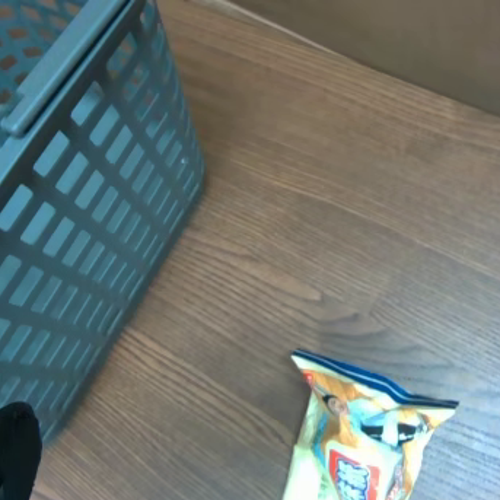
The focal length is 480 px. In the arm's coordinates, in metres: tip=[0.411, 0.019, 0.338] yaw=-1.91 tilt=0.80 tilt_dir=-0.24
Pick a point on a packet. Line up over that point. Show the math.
Packet: at (369, 423)
Spot straight below the gripper: (316, 431)
Offset right in the image ≈ 0.041 m
Offset up in the image ≈ 0.006 m
Image right, in the arm's axes = (cos(yaw), sin(yaw)) = (cos(-1.91), sin(-1.91)) = (-0.333, -0.943)
Image up, in the arm's axes = (-sin(yaw), cos(yaw)) = (0.943, -0.333)
Move = offset right × image right + offset up × image up = 0.041 × (-0.333, -0.943) + 0.006 × (0.943, -0.333) = (-0.008, -0.041) m
Goal = tip + move = (0.411, 0.019) + (-0.008, -0.041) = (0.403, -0.022) m
Distance to move = √((-0.008)² + (-0.041)²) = 0.042 m
Already lined up (within 0.02 m)? 0.042 ≥ 0.02, so no
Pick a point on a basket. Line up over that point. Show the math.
Basket: at (6, 158)
Spot straight below the gripper: (316, 431)
Offset right in the image ≈ -0.134 m
Offset up in the image ≈ 0.119 m
Image right, in the arm's axes = (cos(yaw), sin(yaw)) = (cos(-1.91), sin(-1.91)) = (-0.333, -0.943)
Image up, in the arm's axes = (-sin(yaw), cos(yaw)) = (0.943, -0.333)
Move = offset right × image right + offset up × image up = -0.134 × (-0.333, -0.943) + 0.119 × (0.943, -0.333) = (0.157, 0.087) m
Goal = tip + move = (0.411, 0.019) + (0.157, 0.087) = (0.568, 0.106) m
Distance to move = √(0.157² + 0.087²) = 0.179 m
Already lined up (within 0.02 m)? 0.179 ≥ 0.02, so no
